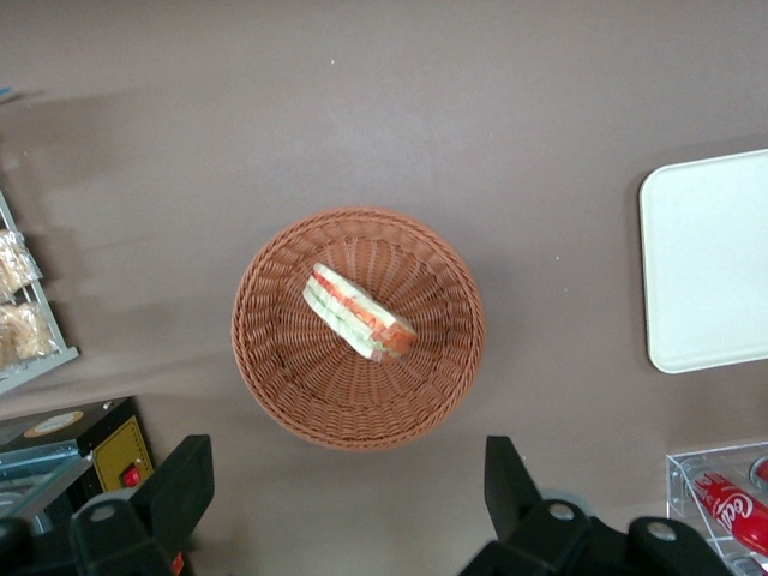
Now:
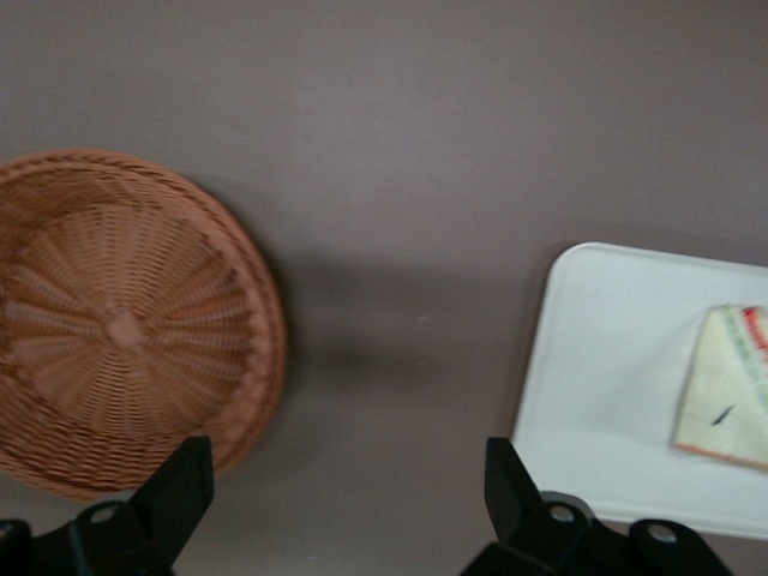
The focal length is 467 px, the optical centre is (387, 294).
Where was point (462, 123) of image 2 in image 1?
[548, 114]
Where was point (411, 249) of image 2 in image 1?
[536, 211]
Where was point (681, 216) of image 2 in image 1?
[722, 127]
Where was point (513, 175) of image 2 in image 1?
[593, 138]
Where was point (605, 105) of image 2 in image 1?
[644, 69]
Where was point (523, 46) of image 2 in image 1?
[576, 49]
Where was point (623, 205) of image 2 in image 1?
[677, 133]
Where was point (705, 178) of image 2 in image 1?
[732, 94]
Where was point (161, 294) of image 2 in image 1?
[378, 295]
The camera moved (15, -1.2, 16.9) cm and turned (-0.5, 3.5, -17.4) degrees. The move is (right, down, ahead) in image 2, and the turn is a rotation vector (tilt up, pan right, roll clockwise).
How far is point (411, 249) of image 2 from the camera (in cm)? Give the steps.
In image 1: (536, 211)
Lens distortion: small
Without the rotation = (536, 211) rotated by (0.5, -3.5, 17.4) degrees = (524, 252)
Shift in x = 524 - 411 = 113 px
Pixels from centre = 524 - 387 = 137 px
Depth = (focal length * move right - pixels from centre * move ahead) / shift = (467 * 15 - 137 * 16.9) / 113 = (7005 - 2315.3) / 113 = 4689.7 / 113 = 41.5 cm
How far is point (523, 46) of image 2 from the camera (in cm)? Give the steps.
In image 1: (576, 49)
Lens distortion: small
Without the rotation = (576, 49) rotated by (0.5, -3.5, 17.4) degrees = (608, 113)
Shift in x = 608 - 523 = 85 px
Pixels from centre = 608 - 387 = 221 px
Depth = (focal length * move right - pixels from centre * move ahead) / shift = (467 * 15 - 221 * 16.9) / 85 = (7005 - 3734.9) / 85 = 3270.1 / 85 = 38.5 cm
